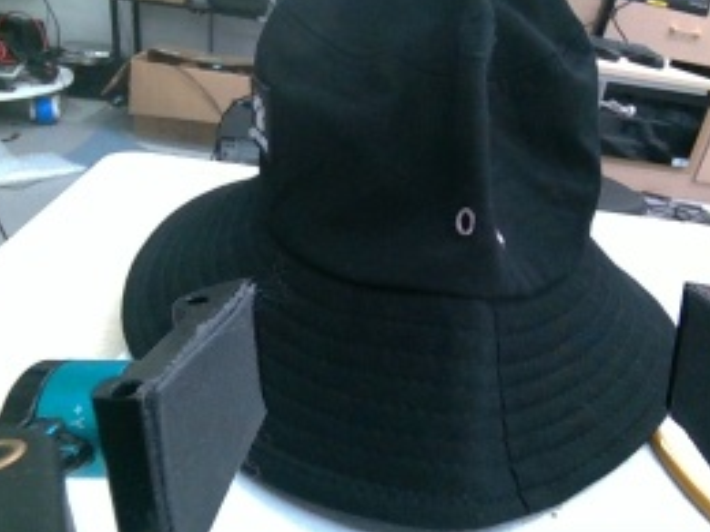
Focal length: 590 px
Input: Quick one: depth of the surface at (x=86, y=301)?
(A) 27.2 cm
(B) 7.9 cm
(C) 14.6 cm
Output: A
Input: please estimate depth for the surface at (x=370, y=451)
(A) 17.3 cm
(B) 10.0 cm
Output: A
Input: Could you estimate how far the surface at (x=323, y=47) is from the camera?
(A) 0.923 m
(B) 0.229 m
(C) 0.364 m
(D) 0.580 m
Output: B
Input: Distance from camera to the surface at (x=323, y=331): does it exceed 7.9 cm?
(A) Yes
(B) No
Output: A
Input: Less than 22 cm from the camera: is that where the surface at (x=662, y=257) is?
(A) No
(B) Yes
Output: A
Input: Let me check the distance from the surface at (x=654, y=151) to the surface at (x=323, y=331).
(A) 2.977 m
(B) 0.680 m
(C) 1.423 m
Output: A
